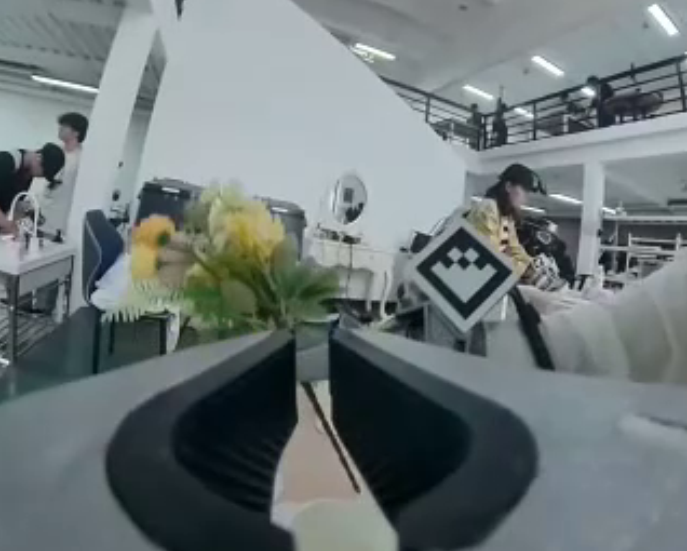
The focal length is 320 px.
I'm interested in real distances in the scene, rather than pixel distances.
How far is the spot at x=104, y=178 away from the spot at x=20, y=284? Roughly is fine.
Approximately 4 feet

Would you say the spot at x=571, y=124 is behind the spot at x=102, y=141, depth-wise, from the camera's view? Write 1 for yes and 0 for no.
1

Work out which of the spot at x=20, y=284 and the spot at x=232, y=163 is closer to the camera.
The spot at x=20, y=284

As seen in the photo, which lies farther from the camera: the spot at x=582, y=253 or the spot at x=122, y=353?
The spot at x=582, y=253

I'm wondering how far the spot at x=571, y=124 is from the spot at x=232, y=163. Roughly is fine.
Approximately 19 feet

